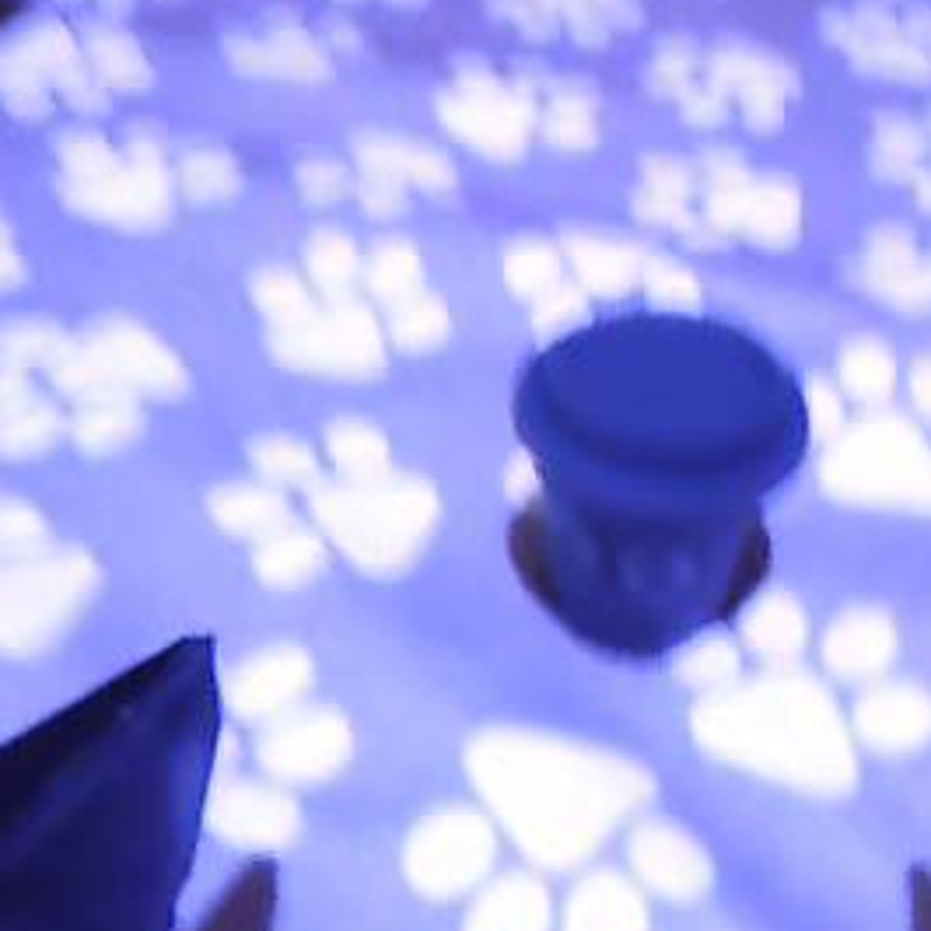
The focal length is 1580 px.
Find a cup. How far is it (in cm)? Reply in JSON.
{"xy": [656, 418], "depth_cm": 18.5}
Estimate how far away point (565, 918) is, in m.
0.18
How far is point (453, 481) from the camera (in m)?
0.23
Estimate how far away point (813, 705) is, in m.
0.20
